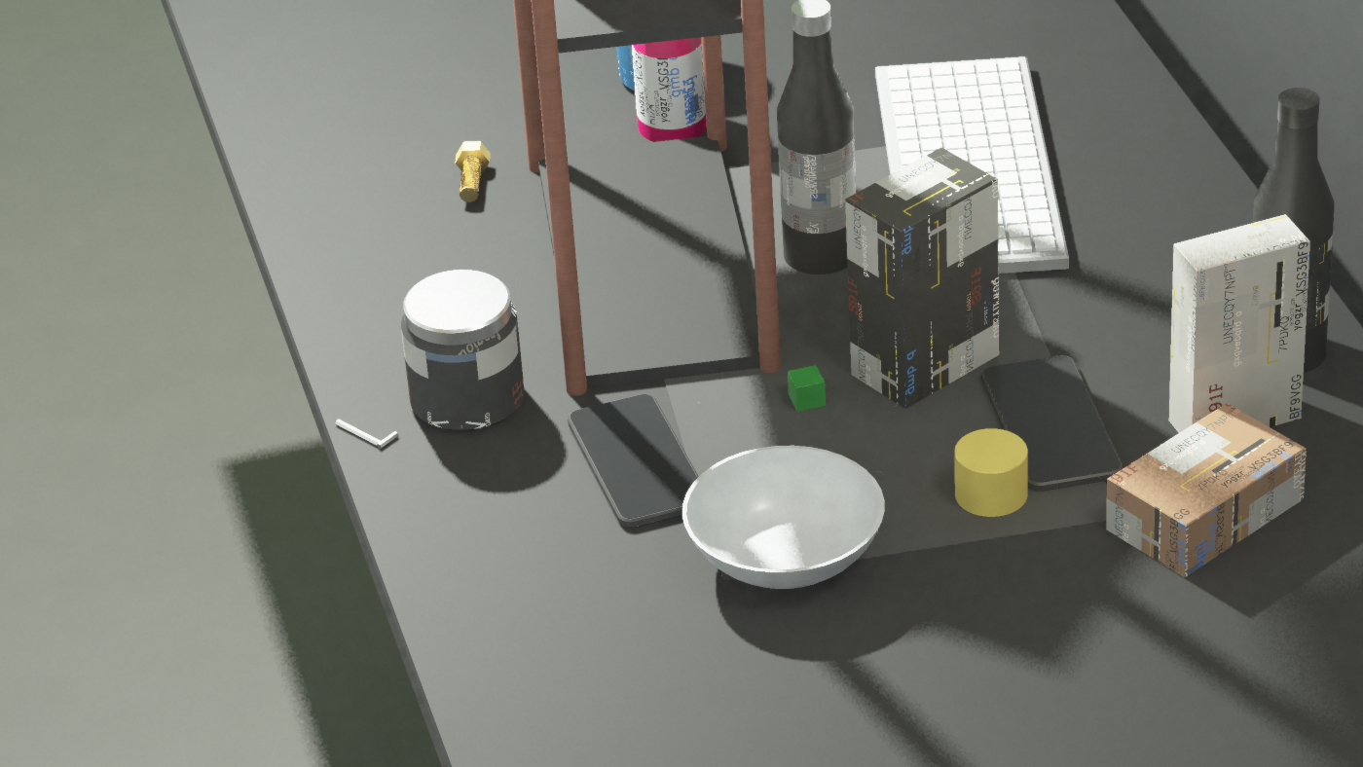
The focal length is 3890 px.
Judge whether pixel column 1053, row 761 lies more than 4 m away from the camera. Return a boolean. False
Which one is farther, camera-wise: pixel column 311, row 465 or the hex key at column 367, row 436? Pixel column 311, row 465
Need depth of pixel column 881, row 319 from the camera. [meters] ~2.9 m
